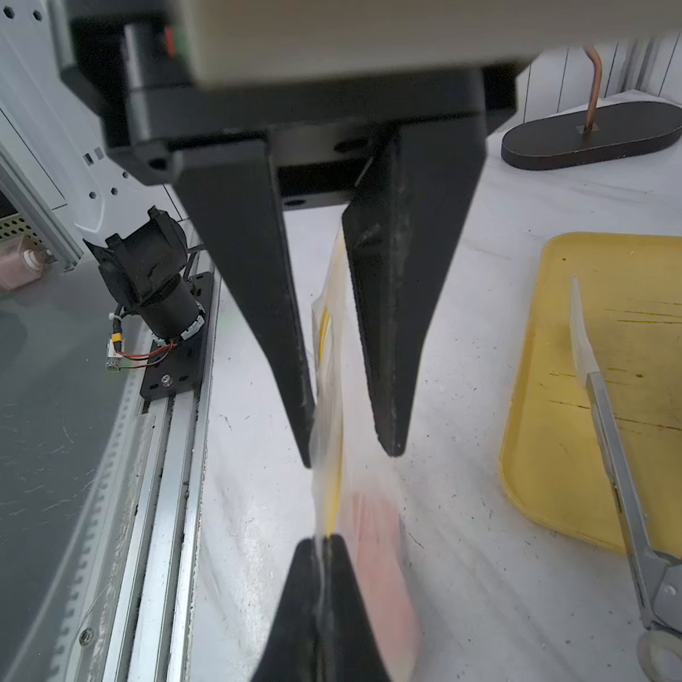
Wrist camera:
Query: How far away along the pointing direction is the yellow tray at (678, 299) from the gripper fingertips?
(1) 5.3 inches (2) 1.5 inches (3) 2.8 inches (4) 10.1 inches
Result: (4) 10.1 inches
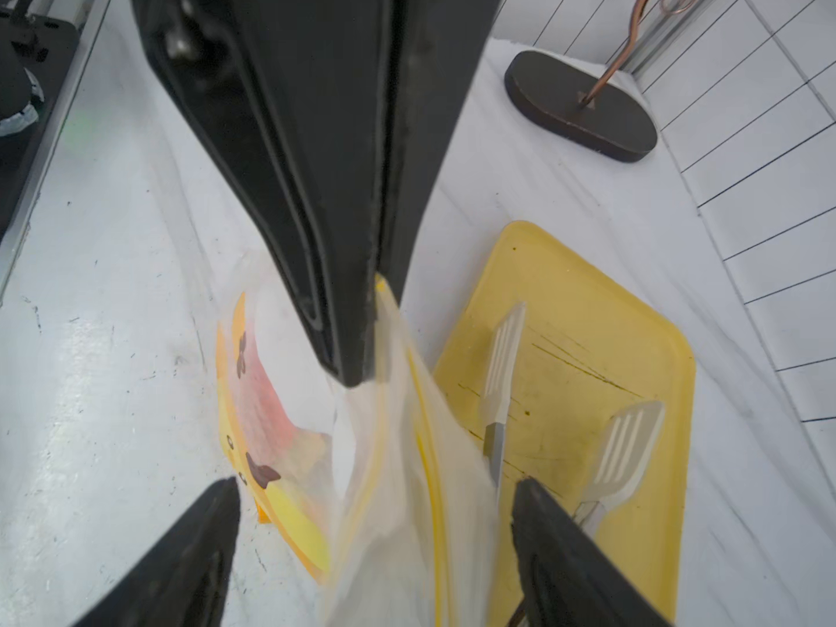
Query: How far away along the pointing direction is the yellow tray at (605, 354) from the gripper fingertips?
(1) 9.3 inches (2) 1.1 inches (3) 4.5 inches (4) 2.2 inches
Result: (1) 9.3 inches
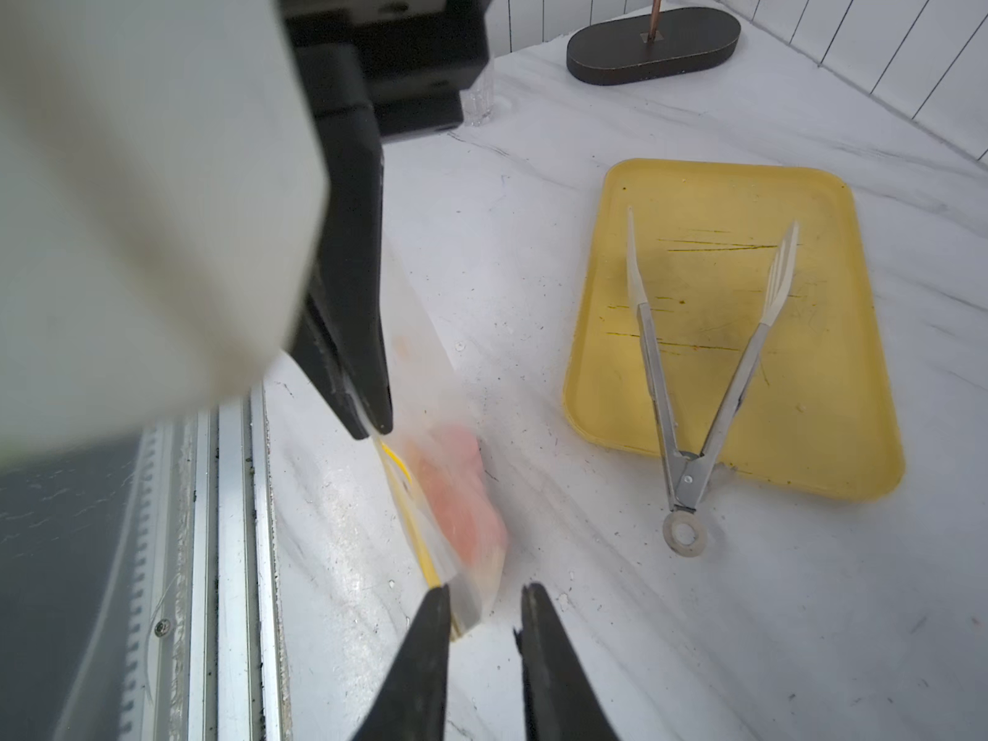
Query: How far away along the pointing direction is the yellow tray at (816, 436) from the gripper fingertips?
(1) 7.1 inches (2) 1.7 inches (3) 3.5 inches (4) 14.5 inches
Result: (1) 7.1 inches
